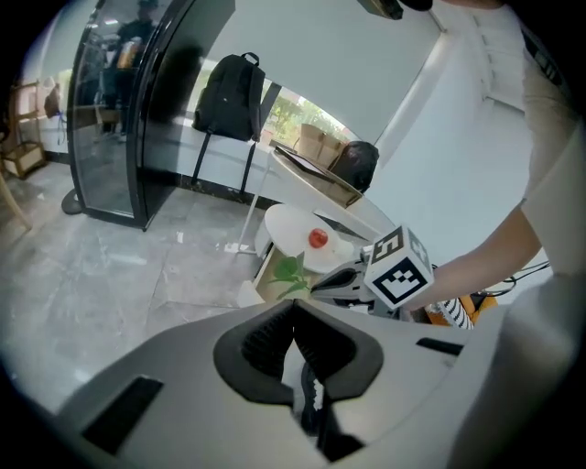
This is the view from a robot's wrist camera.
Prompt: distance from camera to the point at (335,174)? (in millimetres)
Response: The camera is 999 mm from the point at (335,174).

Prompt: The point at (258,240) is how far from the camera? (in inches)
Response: I'd say 25.3 in.

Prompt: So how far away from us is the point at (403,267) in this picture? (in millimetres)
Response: 130 mm.

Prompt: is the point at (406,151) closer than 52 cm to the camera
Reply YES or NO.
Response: NO

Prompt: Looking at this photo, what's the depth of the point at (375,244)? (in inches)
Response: About 7.5 in from the camera.

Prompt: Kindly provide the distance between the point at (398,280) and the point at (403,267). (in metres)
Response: Somewhere around 0.018 m.

